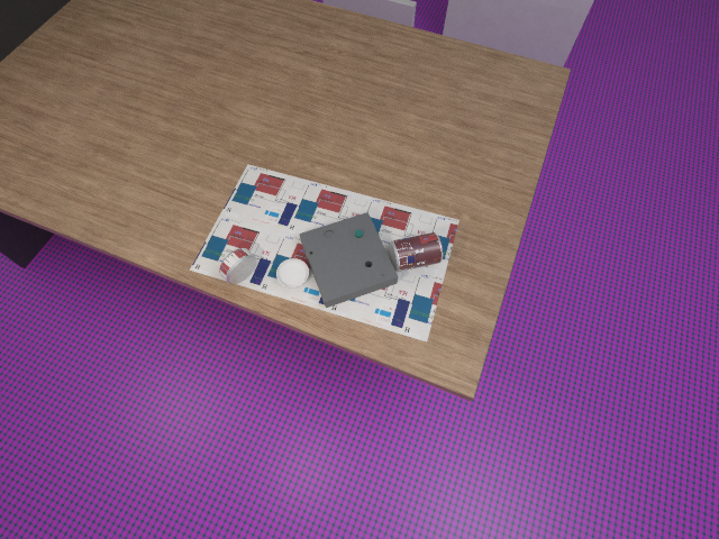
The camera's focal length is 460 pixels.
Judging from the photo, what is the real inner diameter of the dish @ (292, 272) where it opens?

about 0.073m

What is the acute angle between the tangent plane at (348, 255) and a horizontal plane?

about 0 degrees

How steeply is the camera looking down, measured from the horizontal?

about 62 degrees

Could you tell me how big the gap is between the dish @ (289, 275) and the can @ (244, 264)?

about 0.049m

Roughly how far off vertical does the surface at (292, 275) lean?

about 90 degrees

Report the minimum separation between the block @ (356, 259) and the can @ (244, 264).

about 0.113m

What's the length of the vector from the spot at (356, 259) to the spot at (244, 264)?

about 0.255m

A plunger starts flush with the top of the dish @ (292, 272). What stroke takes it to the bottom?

about 0.016m

